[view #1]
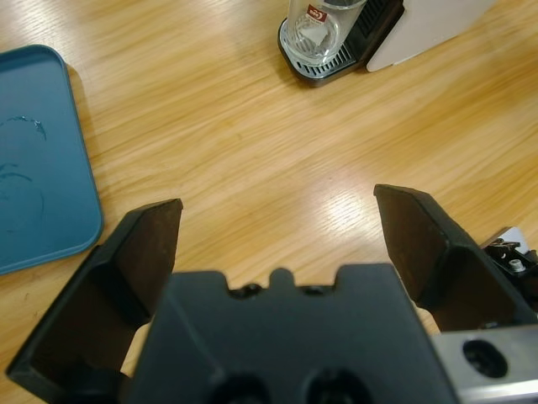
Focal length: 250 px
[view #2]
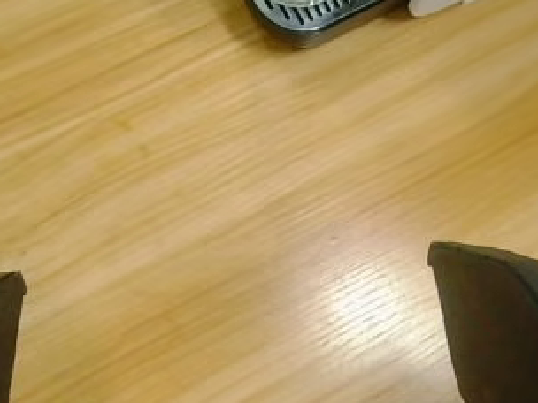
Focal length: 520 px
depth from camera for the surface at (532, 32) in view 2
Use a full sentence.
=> The scene depth at the surface at (532, 32) in view 2 is 39 centimetres.
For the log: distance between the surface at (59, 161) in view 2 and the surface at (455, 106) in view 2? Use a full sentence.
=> The straight-line distance between the surface at (59, 161) in view 2 and the surface at (455, 106) in view 2 is 25 centimetres.
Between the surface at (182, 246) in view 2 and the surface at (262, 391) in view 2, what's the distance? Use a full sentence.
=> distance from the surface at (182, 246) in view 2 to the surface at (262, 391) in view 2 is roughly 9 centimetres
